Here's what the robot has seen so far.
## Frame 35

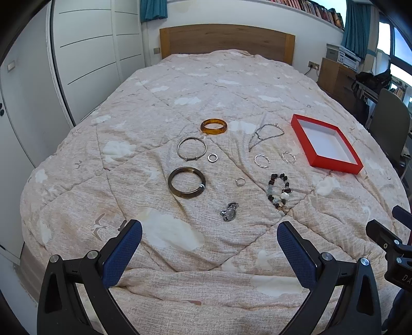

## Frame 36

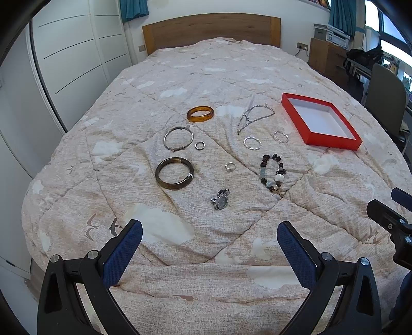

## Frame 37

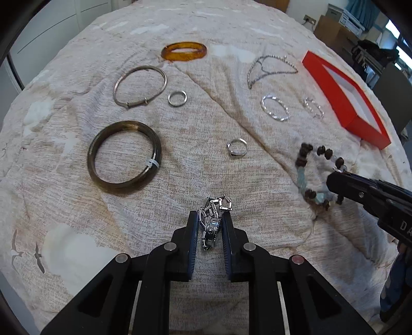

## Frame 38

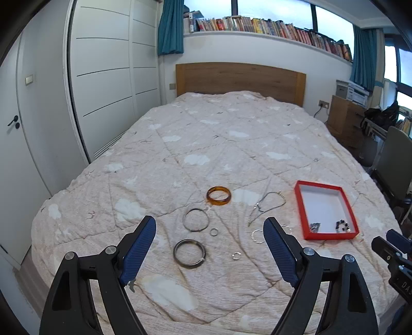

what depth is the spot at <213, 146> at 740 mm
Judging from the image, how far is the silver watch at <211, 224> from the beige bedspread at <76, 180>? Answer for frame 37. 133 mm
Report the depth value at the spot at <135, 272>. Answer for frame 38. 69 mm
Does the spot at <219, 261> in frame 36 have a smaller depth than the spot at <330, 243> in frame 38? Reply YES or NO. YES
